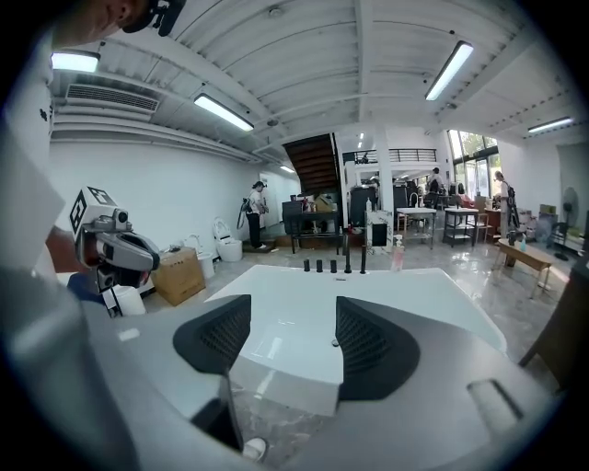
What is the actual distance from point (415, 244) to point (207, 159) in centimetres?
511.9

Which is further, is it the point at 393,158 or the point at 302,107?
the point at 393,158

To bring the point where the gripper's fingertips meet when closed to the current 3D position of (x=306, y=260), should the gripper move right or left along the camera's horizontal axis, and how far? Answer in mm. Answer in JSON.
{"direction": "right", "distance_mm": 97}

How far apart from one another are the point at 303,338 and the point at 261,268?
2.325 feet

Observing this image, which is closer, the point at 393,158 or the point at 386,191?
the point at 386,191

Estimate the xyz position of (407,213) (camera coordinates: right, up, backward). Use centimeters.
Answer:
(226.1, 34.6, -231.6)

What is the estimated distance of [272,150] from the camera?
3.884 metres

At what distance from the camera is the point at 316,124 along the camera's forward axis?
8.798 feet

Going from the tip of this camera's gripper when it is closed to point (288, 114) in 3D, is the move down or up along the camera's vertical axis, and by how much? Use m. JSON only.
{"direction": "up", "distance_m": 2.402}

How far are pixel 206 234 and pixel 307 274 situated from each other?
2.718 meters

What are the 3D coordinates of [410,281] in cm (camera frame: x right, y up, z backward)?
(77.9, -33.9, -73.5)

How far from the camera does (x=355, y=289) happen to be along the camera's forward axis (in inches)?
34.28

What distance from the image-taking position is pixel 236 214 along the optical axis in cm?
370.9

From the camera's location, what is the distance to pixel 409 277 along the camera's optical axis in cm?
73.6

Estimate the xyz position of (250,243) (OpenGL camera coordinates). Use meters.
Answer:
(-1.199, -0.337, -3.758)

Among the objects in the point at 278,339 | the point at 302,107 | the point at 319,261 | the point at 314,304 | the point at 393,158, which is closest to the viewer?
the point at 278,339

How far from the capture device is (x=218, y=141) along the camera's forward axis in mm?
2463

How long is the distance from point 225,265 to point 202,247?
0.624 meters

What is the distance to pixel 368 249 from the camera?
2.461 m

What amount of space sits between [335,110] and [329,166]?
192.4 cm

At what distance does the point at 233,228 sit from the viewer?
356.2 centimetres

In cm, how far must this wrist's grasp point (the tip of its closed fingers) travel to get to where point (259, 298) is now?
78.6

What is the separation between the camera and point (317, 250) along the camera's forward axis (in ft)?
10.028

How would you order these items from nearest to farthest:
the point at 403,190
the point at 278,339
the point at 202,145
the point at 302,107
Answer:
the point at 278,339
the point at 302,107
the point at 202,145
the point at 403,190

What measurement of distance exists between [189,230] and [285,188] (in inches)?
186.30

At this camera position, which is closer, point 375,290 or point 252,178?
point 375,290

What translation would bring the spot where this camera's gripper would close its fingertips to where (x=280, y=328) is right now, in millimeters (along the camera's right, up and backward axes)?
(-60, -427, -492)
